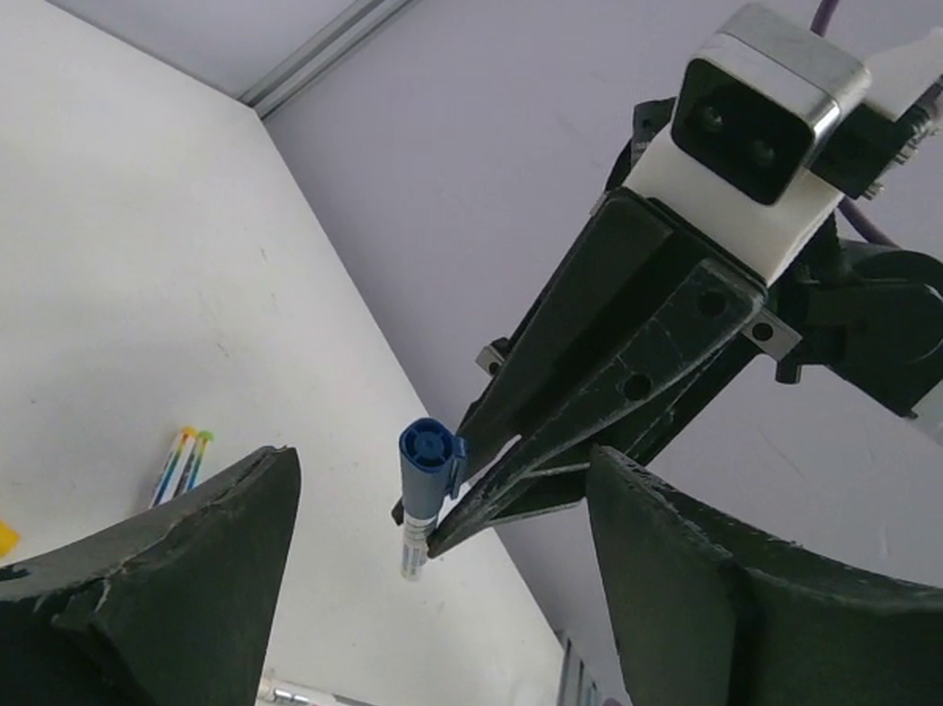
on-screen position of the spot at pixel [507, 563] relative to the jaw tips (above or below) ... below
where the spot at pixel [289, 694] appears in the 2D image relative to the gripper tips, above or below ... below
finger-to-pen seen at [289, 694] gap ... 22 centimeters
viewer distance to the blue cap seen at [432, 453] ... 13 centimeters
